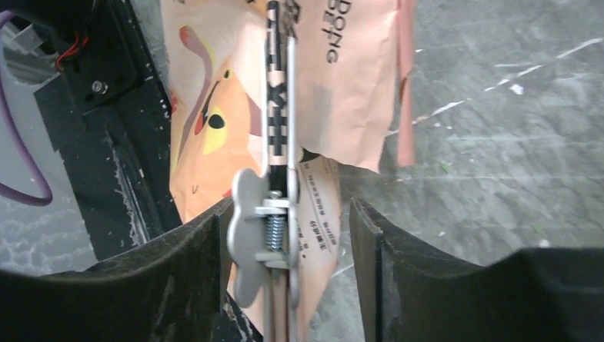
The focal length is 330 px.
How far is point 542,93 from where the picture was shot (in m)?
0.23

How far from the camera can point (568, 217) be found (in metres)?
0.23

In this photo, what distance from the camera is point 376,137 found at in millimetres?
185

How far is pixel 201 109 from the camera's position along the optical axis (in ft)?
0.59

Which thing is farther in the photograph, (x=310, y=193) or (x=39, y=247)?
(x=39, y=247)

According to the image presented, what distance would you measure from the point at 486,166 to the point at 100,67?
34.0cm

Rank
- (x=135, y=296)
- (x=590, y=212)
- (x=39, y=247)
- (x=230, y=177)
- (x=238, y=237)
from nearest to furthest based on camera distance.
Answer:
(x=135, y=296) < (x=238, y=237) < (x=230, y=177) < (x=590, y=212) < (x=39, y=247)

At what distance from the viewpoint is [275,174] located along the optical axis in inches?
5.28

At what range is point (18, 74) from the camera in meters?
0.34

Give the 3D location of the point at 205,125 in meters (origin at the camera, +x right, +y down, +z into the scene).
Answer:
(-0.049, -0.023, 0.169)

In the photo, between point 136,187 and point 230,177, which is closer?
point 230,177

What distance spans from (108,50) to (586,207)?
1.332 ft

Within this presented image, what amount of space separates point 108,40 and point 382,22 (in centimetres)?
26.0

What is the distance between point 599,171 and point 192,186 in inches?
10.46

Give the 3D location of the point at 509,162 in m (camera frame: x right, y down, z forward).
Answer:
(0.150, -0.006, 0.237)

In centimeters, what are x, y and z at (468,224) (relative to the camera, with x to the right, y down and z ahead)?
(12.2, 3.9, 24.2)

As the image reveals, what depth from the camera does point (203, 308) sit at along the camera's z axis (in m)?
0.10

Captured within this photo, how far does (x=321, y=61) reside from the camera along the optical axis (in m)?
0.17

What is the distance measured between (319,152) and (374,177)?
3.72 inches

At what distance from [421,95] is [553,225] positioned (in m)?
0.13

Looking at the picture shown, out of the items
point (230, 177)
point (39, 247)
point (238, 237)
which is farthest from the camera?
point (39, 247)

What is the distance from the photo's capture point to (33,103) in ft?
1.09
